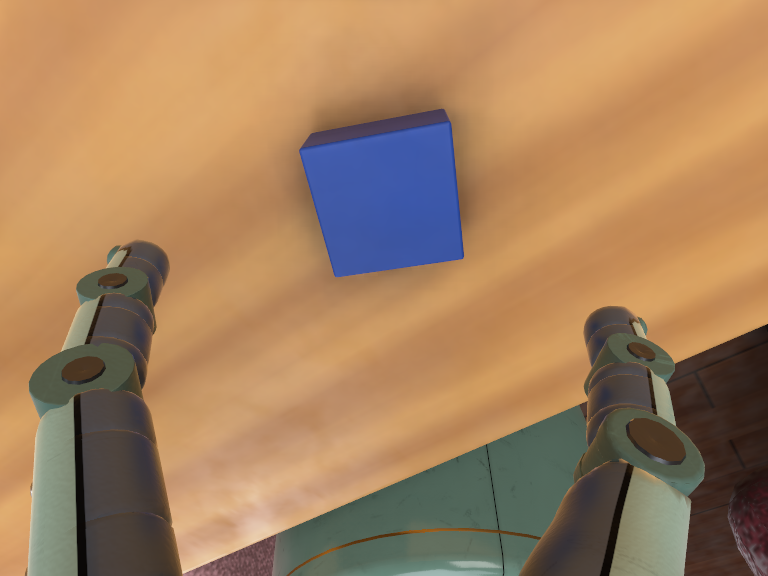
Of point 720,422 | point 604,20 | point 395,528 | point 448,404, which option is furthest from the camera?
point 720,422

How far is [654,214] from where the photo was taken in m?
0.152

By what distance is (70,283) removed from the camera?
0.575ft

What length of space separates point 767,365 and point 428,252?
97.8cm

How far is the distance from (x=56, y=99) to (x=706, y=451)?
1210mm

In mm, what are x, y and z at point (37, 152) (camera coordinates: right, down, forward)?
(-117, -46, 147)

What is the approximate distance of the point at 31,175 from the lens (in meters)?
0.151

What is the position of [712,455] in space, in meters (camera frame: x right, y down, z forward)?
(0.718, 0.366, 0.948)

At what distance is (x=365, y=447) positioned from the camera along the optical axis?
225 millimetres

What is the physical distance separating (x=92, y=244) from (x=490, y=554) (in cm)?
27.9

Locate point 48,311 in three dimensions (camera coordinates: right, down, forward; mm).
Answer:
(-142, 10, 183)

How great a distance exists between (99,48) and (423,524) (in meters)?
0.302

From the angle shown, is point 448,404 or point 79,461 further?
point 448,404

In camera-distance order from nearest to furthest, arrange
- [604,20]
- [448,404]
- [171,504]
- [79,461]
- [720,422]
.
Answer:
1. [79,461]
2. [604,20]
3. [448,404]
4. [171,504]
5. [720,422]

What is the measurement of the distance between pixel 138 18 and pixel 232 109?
33 mm

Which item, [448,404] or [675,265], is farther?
[448,404]

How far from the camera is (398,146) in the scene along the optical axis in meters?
0.123

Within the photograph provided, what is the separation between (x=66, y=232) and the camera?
16.3 cm

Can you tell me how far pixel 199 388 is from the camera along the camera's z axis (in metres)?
0.205

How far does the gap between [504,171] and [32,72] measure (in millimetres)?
152

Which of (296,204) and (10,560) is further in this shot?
(10,560)

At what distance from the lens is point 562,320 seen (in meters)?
0.178

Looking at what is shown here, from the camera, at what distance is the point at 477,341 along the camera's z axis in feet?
0.607
